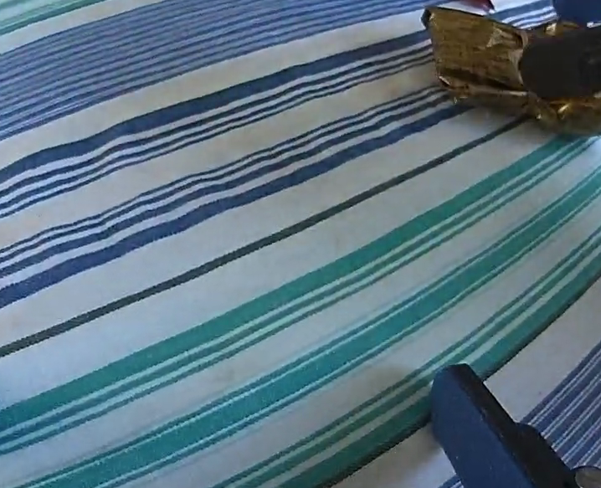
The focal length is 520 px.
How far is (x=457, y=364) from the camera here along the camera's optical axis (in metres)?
0.10

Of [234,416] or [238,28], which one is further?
[238,28]

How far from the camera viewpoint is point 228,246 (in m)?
0.12

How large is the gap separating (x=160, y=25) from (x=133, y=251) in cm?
9.8

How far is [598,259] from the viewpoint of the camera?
137 mm

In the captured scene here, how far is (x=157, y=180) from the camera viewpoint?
131mm

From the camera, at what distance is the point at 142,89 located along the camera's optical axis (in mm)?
150

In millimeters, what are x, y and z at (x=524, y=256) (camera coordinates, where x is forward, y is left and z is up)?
(133, -63, -5)

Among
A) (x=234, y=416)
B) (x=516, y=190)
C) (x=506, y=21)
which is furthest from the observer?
(x=506, y=21)

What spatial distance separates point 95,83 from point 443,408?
13.8 centimetres

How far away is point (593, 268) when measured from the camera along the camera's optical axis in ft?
0.44

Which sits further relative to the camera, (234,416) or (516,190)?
(516,190)

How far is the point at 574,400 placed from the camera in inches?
4.40

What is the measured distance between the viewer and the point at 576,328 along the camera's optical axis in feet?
0.40

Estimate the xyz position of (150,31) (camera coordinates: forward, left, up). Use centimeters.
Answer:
(16.7, 5.3, 7.7)

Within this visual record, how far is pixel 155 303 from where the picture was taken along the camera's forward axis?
0.11m

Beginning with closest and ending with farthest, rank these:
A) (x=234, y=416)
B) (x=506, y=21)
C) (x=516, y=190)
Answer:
(x=234, y=416)
(x=516, y=190)
(x=506, y=21)

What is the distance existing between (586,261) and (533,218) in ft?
0.07

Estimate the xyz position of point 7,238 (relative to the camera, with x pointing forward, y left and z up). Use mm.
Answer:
(114, 74, 0)

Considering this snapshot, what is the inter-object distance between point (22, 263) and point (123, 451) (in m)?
0.05

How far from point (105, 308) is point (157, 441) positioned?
3.3 cm

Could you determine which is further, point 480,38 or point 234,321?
point 480,38

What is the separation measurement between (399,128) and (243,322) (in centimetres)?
8.0
